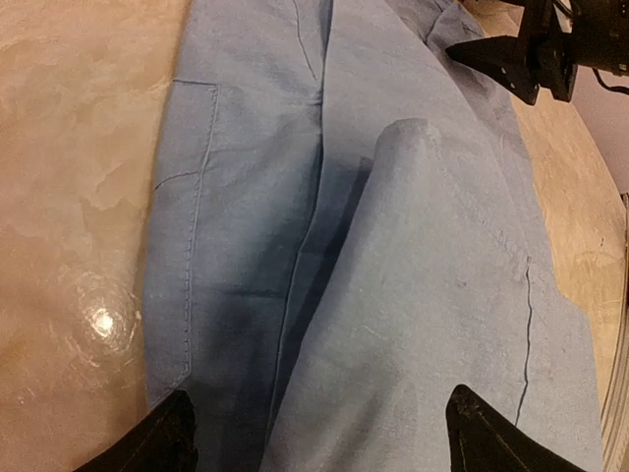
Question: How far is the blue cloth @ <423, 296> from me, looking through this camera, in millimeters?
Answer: 141 millimeters

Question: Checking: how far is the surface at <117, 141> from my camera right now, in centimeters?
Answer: 11.7 centimeters

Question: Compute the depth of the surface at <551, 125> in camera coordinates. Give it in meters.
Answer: 0.338 meters

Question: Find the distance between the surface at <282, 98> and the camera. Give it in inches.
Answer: 6.0 inches

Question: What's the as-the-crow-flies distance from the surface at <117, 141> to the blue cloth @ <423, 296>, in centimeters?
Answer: 14.0 centimeters

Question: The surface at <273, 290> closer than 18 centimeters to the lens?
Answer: yep

